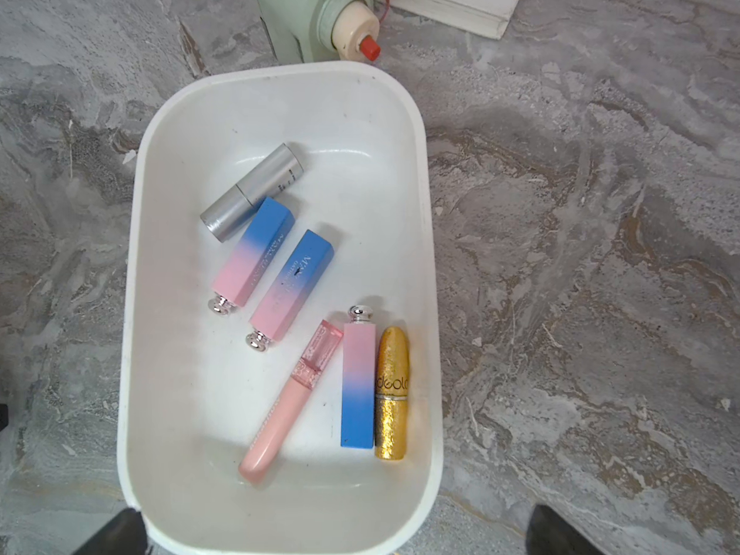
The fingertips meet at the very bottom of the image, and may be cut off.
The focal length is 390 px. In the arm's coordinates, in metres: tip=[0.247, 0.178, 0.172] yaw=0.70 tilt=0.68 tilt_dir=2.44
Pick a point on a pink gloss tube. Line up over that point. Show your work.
Pink gloss tube: pixel (291, 400)
Spot straight below the gripper: (376, 449)
Error right in the picture ≈ -0.053 m
Error up in the picture ≈ 0.026 m
Picture right, in the arm's axes = (cos(yaw), sin(yaw)) = (cos(0.70), sin(0.70)) = (0.765, 0.644)
Picture up, in the arm's axes = (-sin(yaw), cos(yaw)) = (-0.644, 0.765)
Move = error right × picture right + error up × picture up = -0.053 × (0.765, 0.644) + 0.026 × (-0.644, 0.765) = (-0.057, -0.014) m
New position = tip + move = (0.247, 0.178) + (-0.057, -0.014) = (0.190, 0.164) m
Distance to move = √((-0.057)² + (-0.014)²) = 0.059 m
Lined up before the move (within 0.02 m)? 0.059 ≥ 0.02, so no
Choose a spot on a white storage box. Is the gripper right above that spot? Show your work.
White storage box: pixel (224, 118)
Spot straight below the gripper: (376, 449)
Error right in the picture ≈ -0.094 m
Error up in the picture ≈ 0.193 m
Picture right, in the arm's axes = (cos(yaw), sin(yaw)) = (cos(0.70), sin(0.70)) = (0.765, 0.644)
Picture up, in the arm's axes = (-sin(yaw), cos(yaw)) = (-0.644, 0.765)
Move = error right × picture right + error up × picture up = -0.094 × (0.765, 0.644) + 0.193 × (-0.644, 0.765) = (-0.196, 0.087) m
New position = tip + move = (0.247, 0.178) + (-0.196, 0.087) = (0.051, 0.265) m
Distance to move = √((-0.196)² + 0.087²) = 0.214 m
Lined up (within 0.02 m)? 0.214 ≥ 0.02, so no
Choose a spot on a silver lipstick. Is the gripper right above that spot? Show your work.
Silver lipstick: pixel (255, 193)
Spot straight below the gripper: (376, 449)
Error right in the picture ≈ -0.078 m
Error up in the picture ≈ 0.154 m
Picture right, in the arm's axes = (cos(yaw), sin(yaw)) = (cos(0.70), sin(0.70)) = (0.765, 0.644)
Picture up, in the arm's axes = (-sin(yaw), cos(yaw)) = (-0.644, 0.765)
Move = error right × picture right + error up × picture up = -0.078 × (0.765, 0.644) + 0.154 × (-0.644, 0.765) = (-0.159, 0.068) m
New position = tip + move = (0.247, 0.178) + (-0.159, 0.068) = (0.088, 0.246) m
Distance to move = √((-0.159)² + 0.068²) = 0.173 m
Lined up (within 0.02 m)? 0.173 ≥ 0.02, so no
